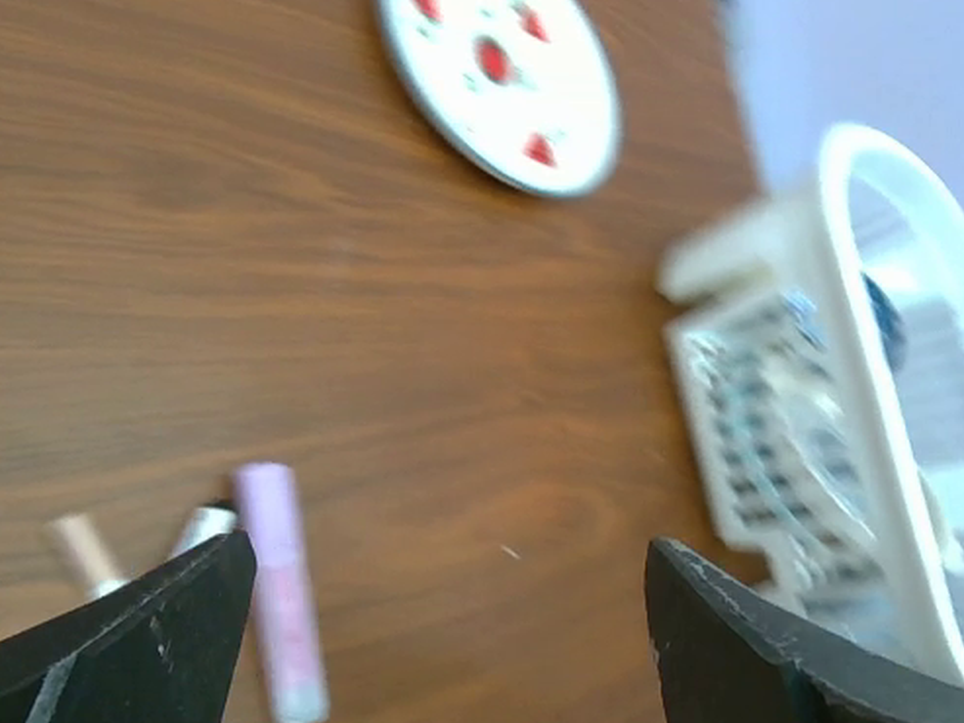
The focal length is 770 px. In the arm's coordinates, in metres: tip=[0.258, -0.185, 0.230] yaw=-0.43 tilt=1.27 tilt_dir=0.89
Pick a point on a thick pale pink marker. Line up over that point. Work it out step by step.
Thick pale pink marker: at (286, 628)
Going straight down, the gripper lands at: (120, 627)
Error right in the image ≈ 0.066 m
Error up in the image ≈ 0.003 m
Image right, in the arm's axes = (cos(yaw), sin(yaw)) = (cos(-0.43), sin(-0.43)) = (0.909, -0.417)
Image up, in the arm's axes = (-sin(yaw), cos(yaw)) = (0.417, 0.909)
Move = error right × image right + error up × image up = 0.066 × (0.909, -0.417) + 0.003 × (0.417, 0.909) = (0.061, -0.025) m
Target = tip + move = (0.258, -0.185) + (0.061, -0.025) = (0.319, -0.210) m
Length of the move = √(0.061² + (-0.025)²) = 0.066 m
Already lined up (within 0.02 m)? 0.066 ≥ 0.02, so no
